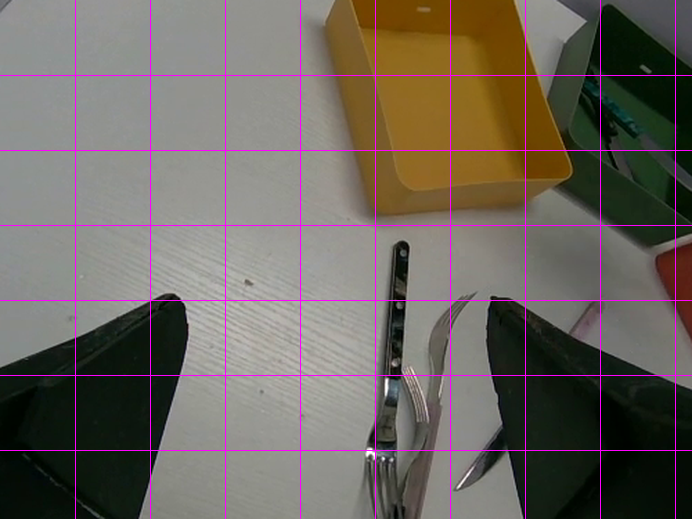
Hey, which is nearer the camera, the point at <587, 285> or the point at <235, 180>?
The point at <235, 180>.
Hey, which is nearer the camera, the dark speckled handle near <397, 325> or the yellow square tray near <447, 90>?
The dark speckled handle.
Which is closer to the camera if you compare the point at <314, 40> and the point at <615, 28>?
The point at <314, 40>.
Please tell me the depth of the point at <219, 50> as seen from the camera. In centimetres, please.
Roughly 45.6cm.
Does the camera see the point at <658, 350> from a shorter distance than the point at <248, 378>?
No.
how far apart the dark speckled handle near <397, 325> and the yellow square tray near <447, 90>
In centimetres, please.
Roughly 24.9cm.
